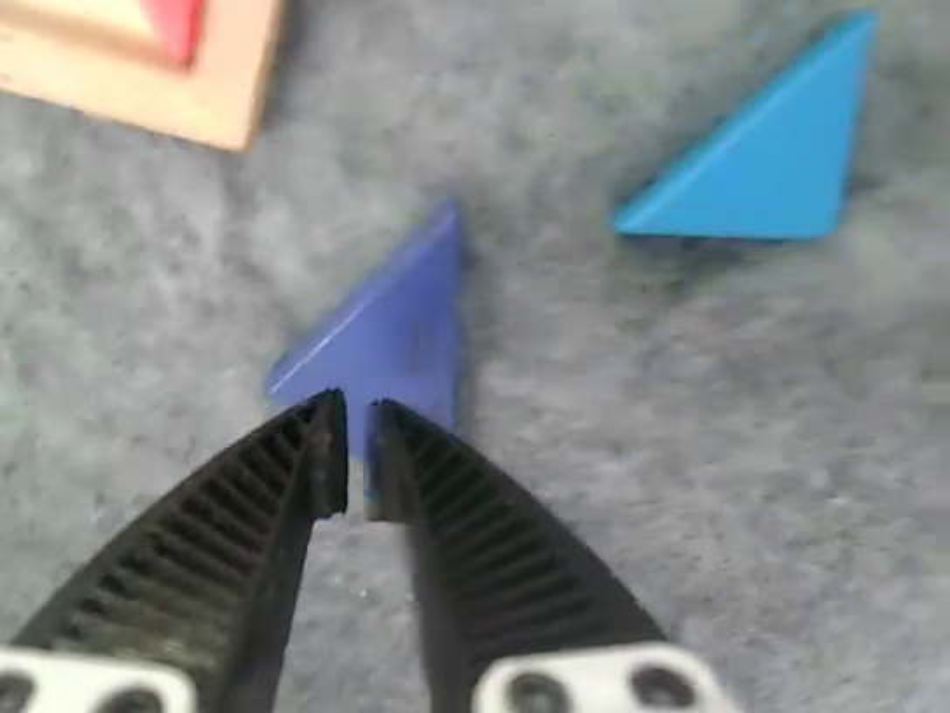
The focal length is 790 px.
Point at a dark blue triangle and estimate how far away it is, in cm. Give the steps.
Pixel: (383, 332)
Edges: (353, 292), (455, 398)
Apparent size = √((455 − 353)² + (398 − 292)²) = 147 px
True size ≈ 2.8 cm
Depth = focal length × true size / apparent size = 790 × 2.8 / 147 = 15.0 cm
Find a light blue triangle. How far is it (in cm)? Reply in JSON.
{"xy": [757, 152], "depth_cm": 12.5}
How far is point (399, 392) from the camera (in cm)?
14.6
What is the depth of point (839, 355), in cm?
14.6
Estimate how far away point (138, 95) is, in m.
0.12
